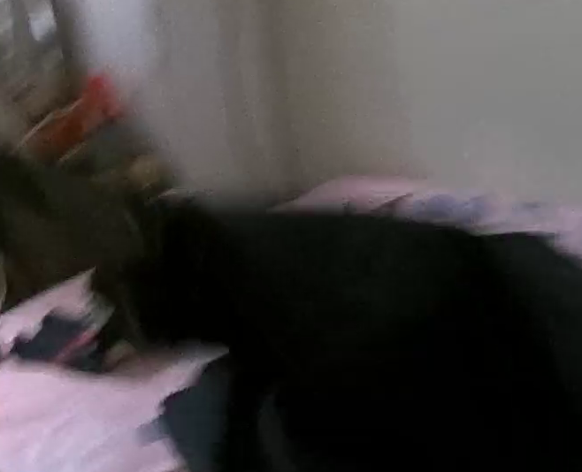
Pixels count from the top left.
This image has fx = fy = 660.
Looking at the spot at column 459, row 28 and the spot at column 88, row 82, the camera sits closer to the spot at column 459, row 28.
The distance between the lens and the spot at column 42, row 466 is 35.4 centimeters.
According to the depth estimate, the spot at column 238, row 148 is 82.6 centimeters from the camera.
